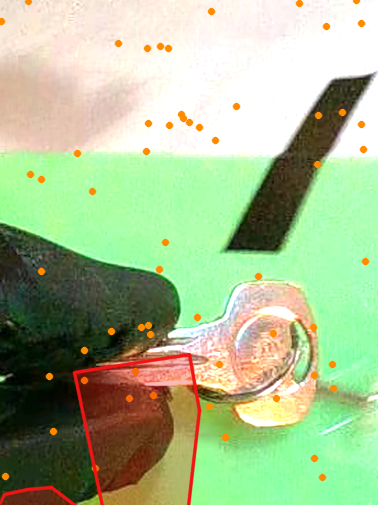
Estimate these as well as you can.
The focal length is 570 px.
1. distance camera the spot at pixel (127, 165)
219 mm
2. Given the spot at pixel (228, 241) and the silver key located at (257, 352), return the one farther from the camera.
the spot at pixel (228, 241)
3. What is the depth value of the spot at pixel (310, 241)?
155 mm
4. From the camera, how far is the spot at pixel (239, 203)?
178 mm
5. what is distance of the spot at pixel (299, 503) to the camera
95 mm
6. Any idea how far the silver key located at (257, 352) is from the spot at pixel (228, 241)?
68 mm
